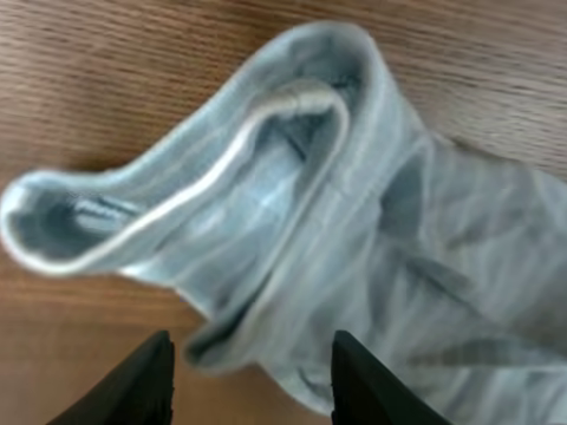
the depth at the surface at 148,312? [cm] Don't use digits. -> thirteen centimetres
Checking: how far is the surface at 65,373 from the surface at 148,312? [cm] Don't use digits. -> four centimetres
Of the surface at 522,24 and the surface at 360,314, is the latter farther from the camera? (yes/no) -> yes
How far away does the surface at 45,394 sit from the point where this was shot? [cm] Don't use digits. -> fourteen centimetres
